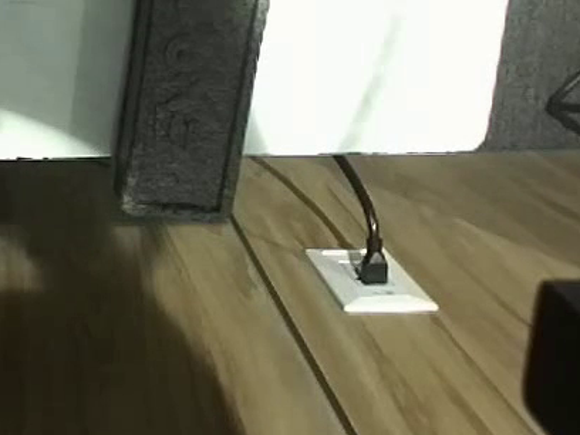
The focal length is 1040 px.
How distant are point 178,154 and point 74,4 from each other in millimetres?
79

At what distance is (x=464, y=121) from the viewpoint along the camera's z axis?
49.8 centimetres

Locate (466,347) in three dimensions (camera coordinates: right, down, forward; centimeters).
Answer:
(15.1, 11.5, 98.0)

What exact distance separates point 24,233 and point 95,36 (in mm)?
735

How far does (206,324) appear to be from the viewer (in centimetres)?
96.9

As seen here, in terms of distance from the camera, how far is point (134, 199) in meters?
0.461

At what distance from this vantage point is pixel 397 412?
0.850m

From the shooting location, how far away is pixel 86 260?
1.091 m

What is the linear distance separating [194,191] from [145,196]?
22mm

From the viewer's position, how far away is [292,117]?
480 mm

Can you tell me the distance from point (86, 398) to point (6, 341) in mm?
121

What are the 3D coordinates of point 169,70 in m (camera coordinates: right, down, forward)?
(-0.051, -0.063, 0.446)

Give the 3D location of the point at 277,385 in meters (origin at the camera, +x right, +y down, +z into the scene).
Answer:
(-0.012, 0.139, 0.876)

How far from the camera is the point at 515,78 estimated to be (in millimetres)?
1616

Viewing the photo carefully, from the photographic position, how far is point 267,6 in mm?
457

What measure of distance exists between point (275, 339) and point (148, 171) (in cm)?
51.8

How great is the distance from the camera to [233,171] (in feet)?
1.534
